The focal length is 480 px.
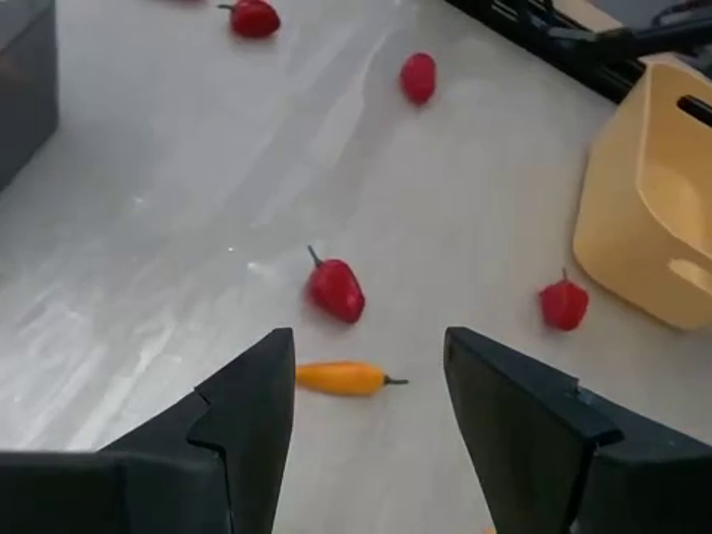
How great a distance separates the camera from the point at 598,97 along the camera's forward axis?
52.0 centimetres

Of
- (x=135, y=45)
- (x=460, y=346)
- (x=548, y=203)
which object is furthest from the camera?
(x=548, y=203)

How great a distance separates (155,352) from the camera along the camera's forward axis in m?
0.241

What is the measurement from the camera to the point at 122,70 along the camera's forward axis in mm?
315

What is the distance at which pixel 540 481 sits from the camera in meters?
0.068

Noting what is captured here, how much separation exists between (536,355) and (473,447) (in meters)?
0.258

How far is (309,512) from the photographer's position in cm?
23.3

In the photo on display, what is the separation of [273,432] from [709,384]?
406 millimetres

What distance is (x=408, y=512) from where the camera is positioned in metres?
0.251

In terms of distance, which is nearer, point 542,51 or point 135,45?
point 135,45

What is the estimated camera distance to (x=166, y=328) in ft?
0.816

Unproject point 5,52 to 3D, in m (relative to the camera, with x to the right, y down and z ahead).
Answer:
(-0.153, -0.093, 0.198)

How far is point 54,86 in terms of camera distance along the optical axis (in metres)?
0.252

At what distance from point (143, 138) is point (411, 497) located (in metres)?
0.266

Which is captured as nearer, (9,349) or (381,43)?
(9,349)

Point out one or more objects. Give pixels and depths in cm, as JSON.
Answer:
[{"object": "red pepper", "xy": [337, 285], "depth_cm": 27.3}, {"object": "slim orange pepper", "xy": [340, 380], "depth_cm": 25.9}]

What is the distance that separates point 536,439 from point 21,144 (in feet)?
0.936

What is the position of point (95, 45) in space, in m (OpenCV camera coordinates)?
(-0.179, -0.152, 0.317)
